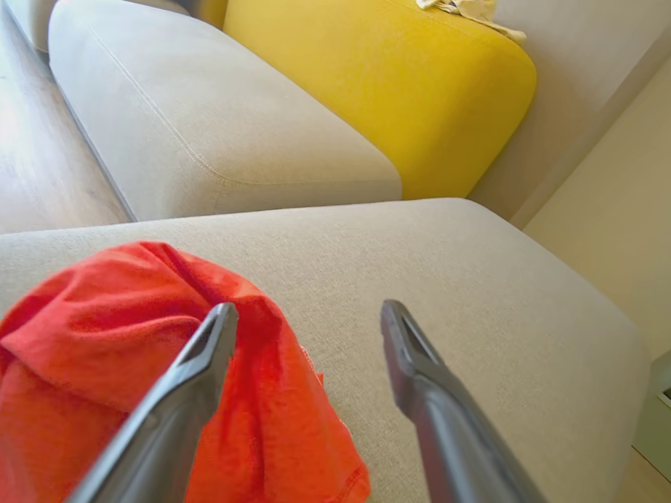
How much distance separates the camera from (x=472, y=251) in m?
0.596

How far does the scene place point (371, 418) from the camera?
29.0 cm

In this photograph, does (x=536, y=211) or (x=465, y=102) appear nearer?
(x=465, y=102)

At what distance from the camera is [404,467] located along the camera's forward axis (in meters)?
0.271

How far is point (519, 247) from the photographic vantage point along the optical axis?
0.688m

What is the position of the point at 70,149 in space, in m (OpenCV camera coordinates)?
(-0.799, -0.309, 1.020)

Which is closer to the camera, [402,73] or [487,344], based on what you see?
[487,344]

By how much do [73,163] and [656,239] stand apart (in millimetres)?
1591

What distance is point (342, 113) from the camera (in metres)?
1.036

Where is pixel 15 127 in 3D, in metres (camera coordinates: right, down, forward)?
(-0.972, -0.379, 1.005)

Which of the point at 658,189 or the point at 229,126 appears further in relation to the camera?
the point at 658,189

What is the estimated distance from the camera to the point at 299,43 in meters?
1.110

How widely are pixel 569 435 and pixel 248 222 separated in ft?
1.350

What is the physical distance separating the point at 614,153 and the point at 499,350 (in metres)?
0.895

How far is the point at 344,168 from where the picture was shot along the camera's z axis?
73.1 centimetres

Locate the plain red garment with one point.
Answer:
(59, 357)

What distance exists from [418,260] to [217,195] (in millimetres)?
322

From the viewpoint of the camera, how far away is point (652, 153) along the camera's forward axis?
37.78 inches
